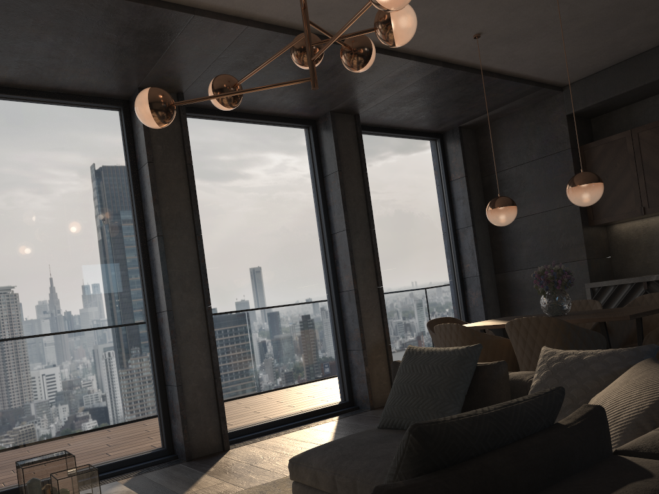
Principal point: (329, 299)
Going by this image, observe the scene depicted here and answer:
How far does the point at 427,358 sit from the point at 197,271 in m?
2.47

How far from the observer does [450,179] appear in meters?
6.96

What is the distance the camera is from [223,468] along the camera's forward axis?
4123 millimetres

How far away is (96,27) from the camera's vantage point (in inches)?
141

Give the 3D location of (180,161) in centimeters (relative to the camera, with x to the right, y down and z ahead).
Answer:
(-124, -115, 473)

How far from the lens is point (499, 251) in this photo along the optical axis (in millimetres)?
6896

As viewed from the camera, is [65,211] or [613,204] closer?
[65,211]

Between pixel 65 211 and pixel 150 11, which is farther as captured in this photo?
pixel 65 211

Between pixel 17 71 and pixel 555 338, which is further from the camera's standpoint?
pixel 17 71

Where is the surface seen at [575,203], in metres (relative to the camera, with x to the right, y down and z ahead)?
(1.71, -0.66, 3.94)

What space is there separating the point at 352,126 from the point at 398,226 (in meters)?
1.25

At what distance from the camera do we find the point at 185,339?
4606 millimetres

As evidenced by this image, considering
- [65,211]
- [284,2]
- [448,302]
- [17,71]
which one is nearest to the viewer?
[284,2]

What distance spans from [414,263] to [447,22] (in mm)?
2838

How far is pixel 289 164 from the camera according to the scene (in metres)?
5.68

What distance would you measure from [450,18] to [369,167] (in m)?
2.24

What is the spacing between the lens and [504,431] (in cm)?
130

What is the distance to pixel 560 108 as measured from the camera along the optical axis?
6086mm

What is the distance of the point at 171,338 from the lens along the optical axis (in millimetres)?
4509

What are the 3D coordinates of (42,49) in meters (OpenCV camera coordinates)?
(-1.90, -1.66, 3.77)

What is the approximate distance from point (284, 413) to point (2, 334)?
8.10 ft

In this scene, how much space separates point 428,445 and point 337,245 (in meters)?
4.69

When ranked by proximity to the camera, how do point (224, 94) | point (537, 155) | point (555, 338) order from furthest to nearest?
1. point (537, 155)
2. point (555, 338)
3. point (224, 94)
